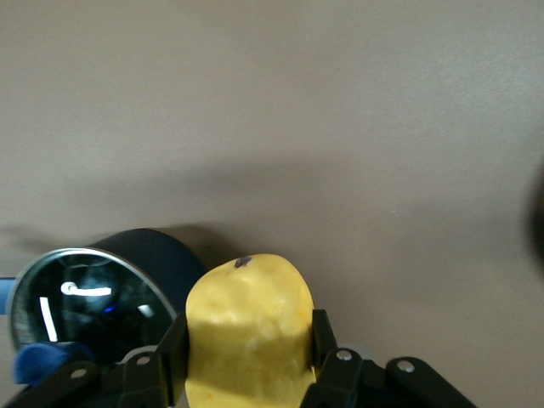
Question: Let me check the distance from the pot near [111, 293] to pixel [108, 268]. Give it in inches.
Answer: 1.0

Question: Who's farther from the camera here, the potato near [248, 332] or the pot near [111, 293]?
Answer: pot

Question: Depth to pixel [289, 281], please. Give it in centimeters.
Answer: 13.5

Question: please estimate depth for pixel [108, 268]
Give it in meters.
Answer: 0.297

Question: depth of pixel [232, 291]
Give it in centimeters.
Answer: 12.9

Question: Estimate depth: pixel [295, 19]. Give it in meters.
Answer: 0.281

